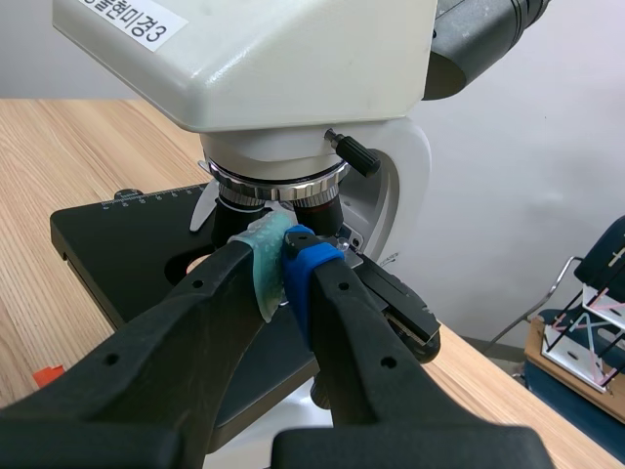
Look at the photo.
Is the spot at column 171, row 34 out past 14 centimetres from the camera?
no
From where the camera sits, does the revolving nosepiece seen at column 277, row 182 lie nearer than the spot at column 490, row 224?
yes
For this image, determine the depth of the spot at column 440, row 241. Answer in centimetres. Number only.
132.4
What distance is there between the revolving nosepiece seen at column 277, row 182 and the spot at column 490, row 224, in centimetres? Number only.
122.3
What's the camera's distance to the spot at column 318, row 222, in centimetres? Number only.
18.6
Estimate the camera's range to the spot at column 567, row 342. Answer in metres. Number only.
1.011
